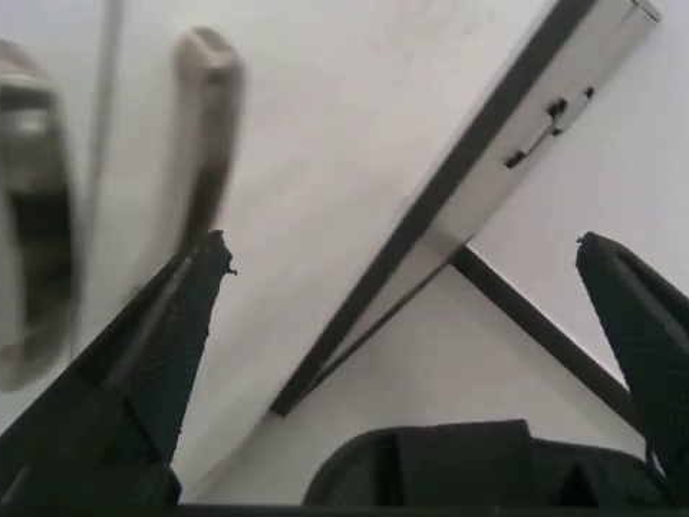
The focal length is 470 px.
**How distant is the spot at pixel (162, 207) from the spot at pixel (567, 289)?
A. 221.4 cm B. 463.8 cm C. 105.7 cm**
C

**What's nearer the camera in this picture, the spot at pixel (540, 197) or the spot at pixel (42, 236)?
A. the spot at pixel (540, 197) B. the spot at pixel (42, 236)**
B

**farther from camera: the spot at pixel (567, 289) than the spot at pixel (157, 108)?
A. No B. Yes**
B

**Tell me the depth offset from the spot at pixel (71, 142) to the spot at pixel (162, 207).
A. 4.0 cm B. 1.1 cm C. 0.6 cm D. 2.1 cm**
A

**Distance of the spot at pixel (157, 108) relative to the spot at pixel (540, 197)?
A. 47.3 cm B. 98.0 cm C. 202.9 cm**
B

**From where this photo was taken, how far away is the spot at pixel (662, 168)?
A. 48.4 cm B. 83.5 cm**
B

